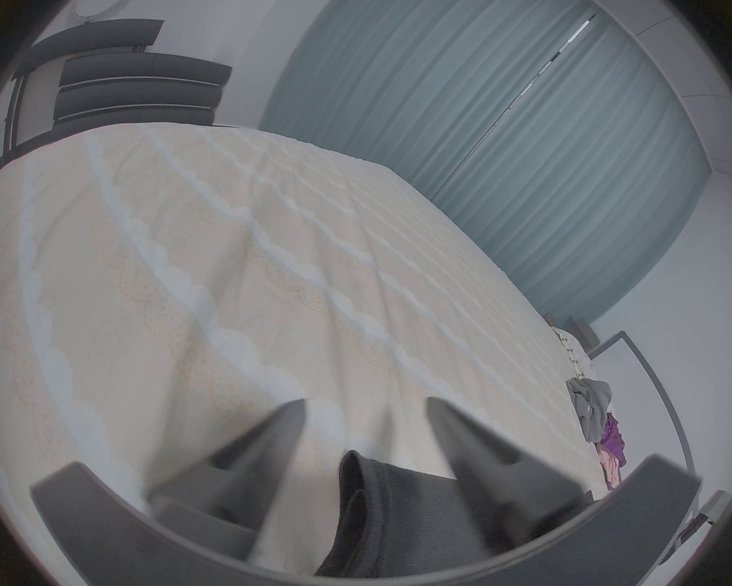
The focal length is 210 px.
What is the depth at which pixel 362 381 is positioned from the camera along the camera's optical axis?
11.8cm

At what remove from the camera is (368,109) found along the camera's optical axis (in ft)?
3.900

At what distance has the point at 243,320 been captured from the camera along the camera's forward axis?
0.331ft

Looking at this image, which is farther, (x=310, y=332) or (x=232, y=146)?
(x=232, y=146)

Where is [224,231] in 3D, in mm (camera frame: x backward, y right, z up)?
(-130, -102, 44)

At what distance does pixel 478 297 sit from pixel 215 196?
42.9cm

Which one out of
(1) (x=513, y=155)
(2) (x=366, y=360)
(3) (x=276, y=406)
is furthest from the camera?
(1) (x=513, y=155)

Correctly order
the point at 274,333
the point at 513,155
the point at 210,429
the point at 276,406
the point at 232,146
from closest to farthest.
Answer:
the point at 210,429, the point at 276,406, the point at 274,333, the point at 232,146, the point at 513,155

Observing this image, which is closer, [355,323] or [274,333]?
[274,333]

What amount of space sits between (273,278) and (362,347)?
0.074 m

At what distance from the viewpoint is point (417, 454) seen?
0.337 ft

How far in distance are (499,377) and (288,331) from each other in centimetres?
25.5

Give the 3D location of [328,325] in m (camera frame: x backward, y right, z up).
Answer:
(-0.131, -0.024, -0.021)

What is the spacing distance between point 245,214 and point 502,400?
1.053 feet

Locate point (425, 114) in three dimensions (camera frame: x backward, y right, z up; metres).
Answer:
(-1.086, 0.383, 1.165)

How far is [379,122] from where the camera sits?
1.209 metres

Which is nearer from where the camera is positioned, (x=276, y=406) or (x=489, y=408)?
(x=276, y=406)

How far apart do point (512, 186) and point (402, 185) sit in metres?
0.862

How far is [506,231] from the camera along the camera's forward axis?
4.080 ft

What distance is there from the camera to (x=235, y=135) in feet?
0.849

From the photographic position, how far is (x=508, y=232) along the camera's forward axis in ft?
4.073

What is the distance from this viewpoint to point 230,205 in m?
0.152

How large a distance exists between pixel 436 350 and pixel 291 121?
208.6 centimetres
